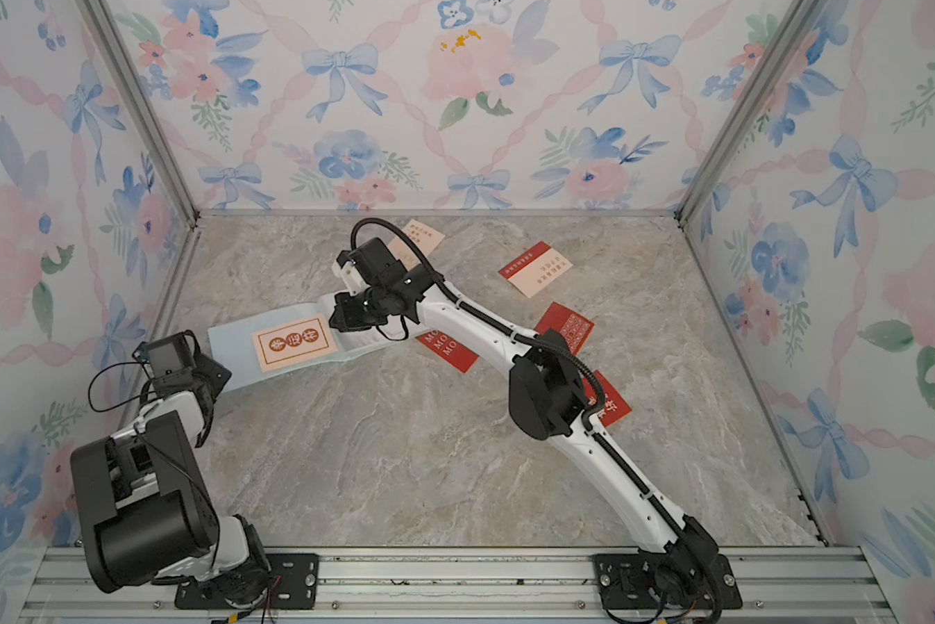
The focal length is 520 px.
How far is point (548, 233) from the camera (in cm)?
120.2
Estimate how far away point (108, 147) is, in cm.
92.5
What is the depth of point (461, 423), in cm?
91.3
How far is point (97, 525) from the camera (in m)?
0.43
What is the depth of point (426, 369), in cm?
97.8
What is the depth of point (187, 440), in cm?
50.2
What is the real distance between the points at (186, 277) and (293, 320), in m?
0.30
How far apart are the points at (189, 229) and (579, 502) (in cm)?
102.3
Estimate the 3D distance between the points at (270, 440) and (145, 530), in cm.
45.8
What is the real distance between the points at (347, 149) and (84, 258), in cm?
54.6
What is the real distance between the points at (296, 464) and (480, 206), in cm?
71.6
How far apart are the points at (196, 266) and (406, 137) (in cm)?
54.0
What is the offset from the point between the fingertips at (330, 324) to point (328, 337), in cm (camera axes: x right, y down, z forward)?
-0.3, 2.6, 0.3
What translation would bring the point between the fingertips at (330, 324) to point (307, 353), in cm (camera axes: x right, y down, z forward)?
-3.9, 5.1, -2.6
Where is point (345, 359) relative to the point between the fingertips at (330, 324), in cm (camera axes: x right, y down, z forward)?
3.0, 6.7, -0.3
